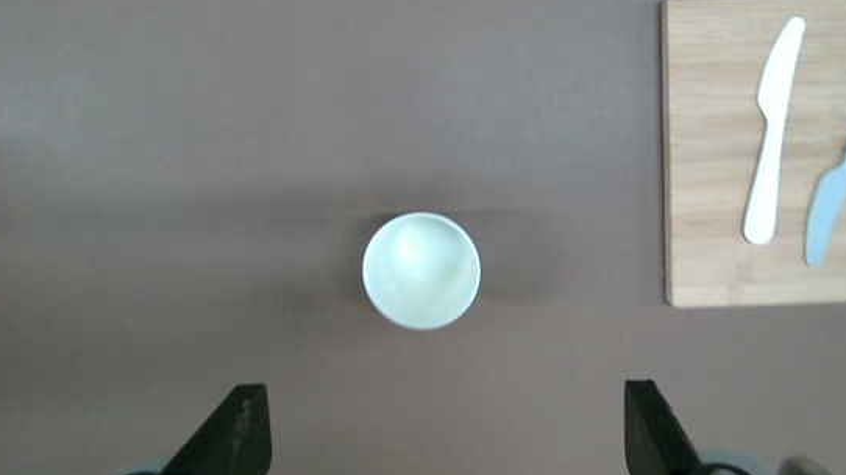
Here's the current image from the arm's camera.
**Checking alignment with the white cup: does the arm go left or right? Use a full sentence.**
For alignment with the white cup, the direction of travel is left.

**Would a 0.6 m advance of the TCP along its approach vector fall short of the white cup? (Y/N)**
N.

